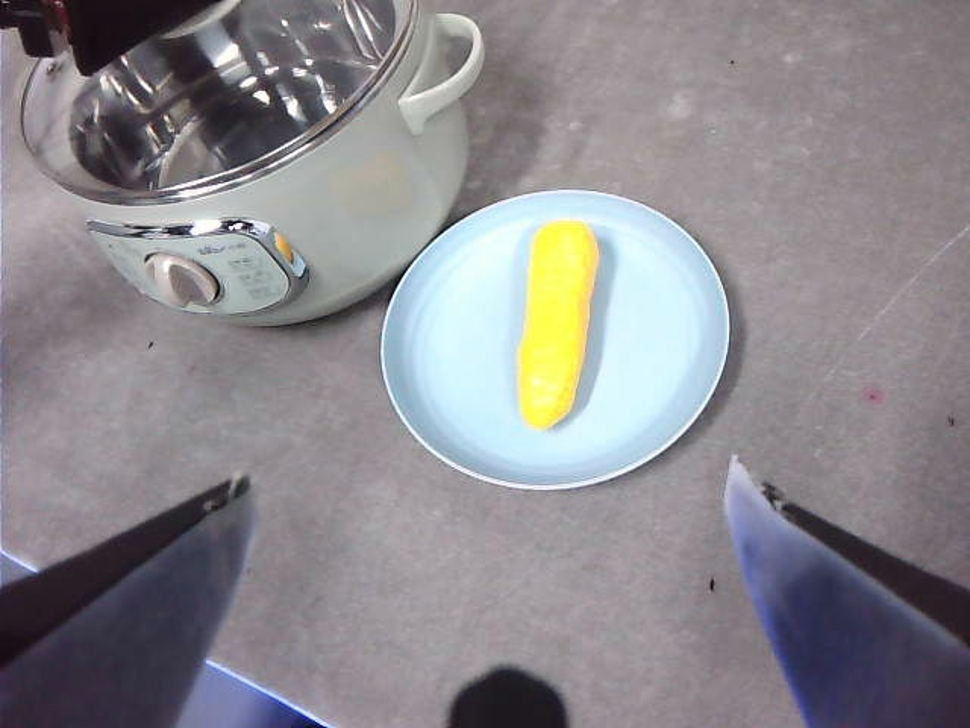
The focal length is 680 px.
**Question:** Along the gripper's forward direction, how far do the fingertips have left to the steamer?
[A] 27.2 cm [B] 16.0 cm [C] 46.3 cm
**Answer:** [A] 27.2 cm

**Question:** What is the lateral distance, with direction, from the gripper tips to the corn?
[A] right 3.5 cm [B] left 3.5 cm
**Answer:** [A] right 3.5 cm

**Question:** Along the line the hand is pointing, how far ahead of the fingertips does the plate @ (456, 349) lie?
[A] 14.1 cm [B] 27.5 cm
**Answer:** [B] 27.5 cm

**Question:** Where is the steamer left-right relative to the gripper fingers, and how far?
[A] left 6.3 cm [B] right 6.3 cm
**Answer:** [A] left 6.3 cm

**Question:** With respect to the gripper, is the plate located on the left or on the right?
[A] right [B] left
**Answer:** [B] left

